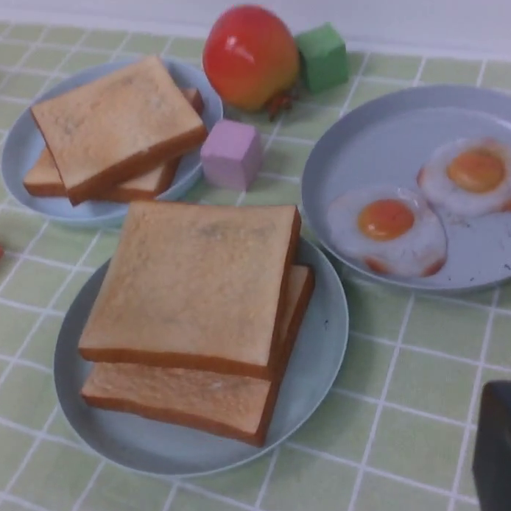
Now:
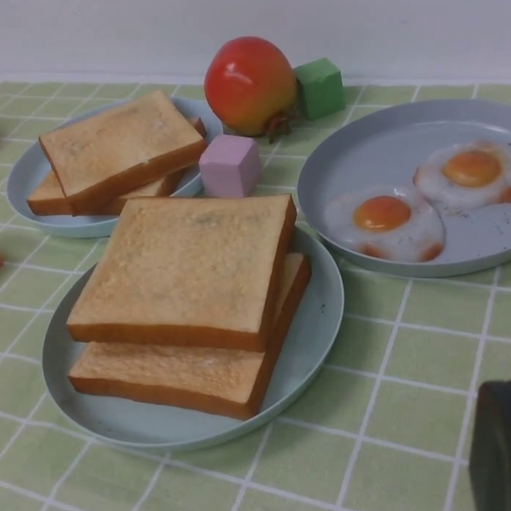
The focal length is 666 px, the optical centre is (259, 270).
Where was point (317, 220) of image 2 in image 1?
[320, 222]
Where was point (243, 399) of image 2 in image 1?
[252, 429]
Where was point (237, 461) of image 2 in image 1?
[246, 486]
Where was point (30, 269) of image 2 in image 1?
[32, 262]
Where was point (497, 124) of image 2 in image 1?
[504, 116]
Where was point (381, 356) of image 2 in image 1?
[382, 380]
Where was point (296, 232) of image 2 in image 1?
[300, 243]
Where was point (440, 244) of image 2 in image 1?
[442, 259]
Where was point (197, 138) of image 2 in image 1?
[197, 122]
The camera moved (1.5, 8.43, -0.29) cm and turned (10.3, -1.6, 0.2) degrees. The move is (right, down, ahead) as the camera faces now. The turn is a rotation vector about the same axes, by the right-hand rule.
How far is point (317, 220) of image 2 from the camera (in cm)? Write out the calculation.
Match in image 1: (320, 222)
Lens distortion: small
Corrected for the turn = (320, 222) rotated by (-10.3, 1.6, -0.2) degrees = (339, 342)
Parallax in y = 342 - 220 = 122 px
Pixels from centre = 342 - 270 = 72 px
Depth = (focal length · move down - pixels from centre · move ahead) / parallax = (666 · 8.43 - 72 · (-0.29)) / 122 = (5614.38 - (-20.88)) / 122 = 5635.26 / 122 = 46.2 cm
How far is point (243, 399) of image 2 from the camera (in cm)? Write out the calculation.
Match in image 1: (252, 429)
Lens distortion: small
Corrected for the turn = (252, 429) rotated by (-10.3, 1.6, -0.2) degrees = (272, 563)
Parallax in y = 563 - 399 = 164 px
Pixels from centre = 563 - 270 = 293 px
Depth = (focal length · move down - pixels from centre · move ahead) / parallax = (666 · 8.43 - 293 · (-0.29)) / 164 = (5614.38 - (-84.97)) / 164 = 5699.35 / 164 = 34.8 cm
